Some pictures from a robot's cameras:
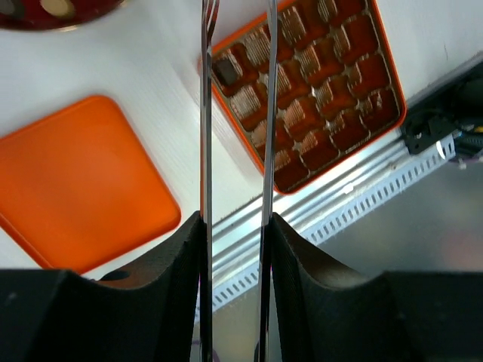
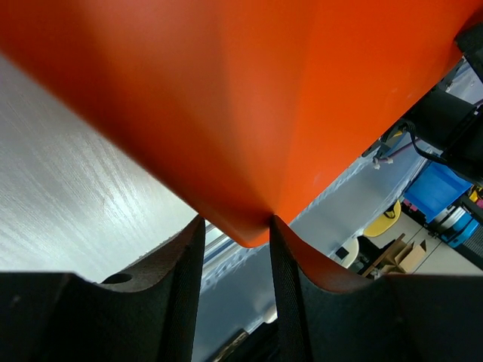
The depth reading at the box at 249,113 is 100 millimetres.
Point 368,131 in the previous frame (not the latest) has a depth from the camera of 355 millimetres.
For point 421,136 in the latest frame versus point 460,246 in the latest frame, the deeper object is point 460,246 in the latest frame.
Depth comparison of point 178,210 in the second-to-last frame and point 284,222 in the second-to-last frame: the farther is point 178,210 in the second-to-last frame.
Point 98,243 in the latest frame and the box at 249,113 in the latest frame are 127 millimetres apart.
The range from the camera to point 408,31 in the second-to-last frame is 369 millimetres.
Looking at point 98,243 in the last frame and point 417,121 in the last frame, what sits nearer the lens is point 98,243 in the last frame.
